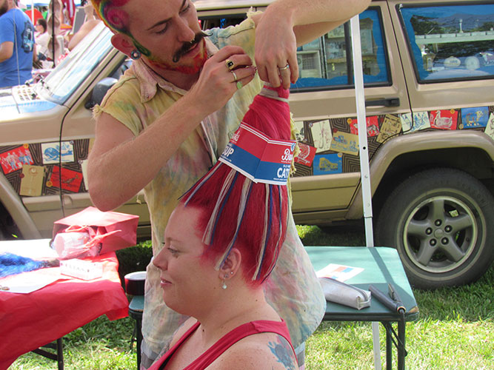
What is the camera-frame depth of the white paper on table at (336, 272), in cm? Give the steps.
Edge pixels: (315, 273), (364, 269)
Real size across the line of sight: about 22.8 cm
Size in pixels = sqrt((364 - 315)^2 + (273 - 269)^2) = 49 px
Focal length: about 530 px
Depth = focal length * real size / size in pixels = 530 * 22.8 / 49 = 246.6 cm
